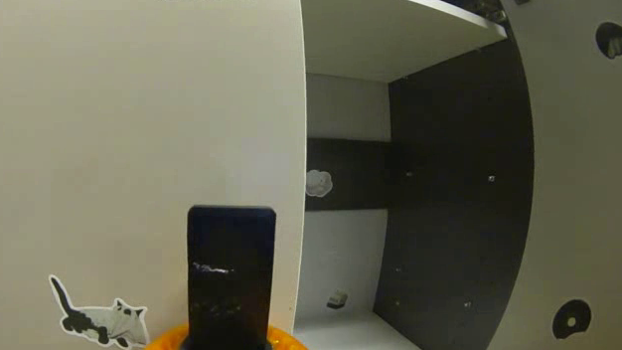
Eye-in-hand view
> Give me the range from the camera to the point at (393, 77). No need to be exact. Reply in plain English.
The depth is 46 centimetres.
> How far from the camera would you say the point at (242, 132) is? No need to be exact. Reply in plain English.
Looks like 14 centimetres.
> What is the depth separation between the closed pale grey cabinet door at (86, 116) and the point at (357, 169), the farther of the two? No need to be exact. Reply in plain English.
Depth difference is 37 centimetres.
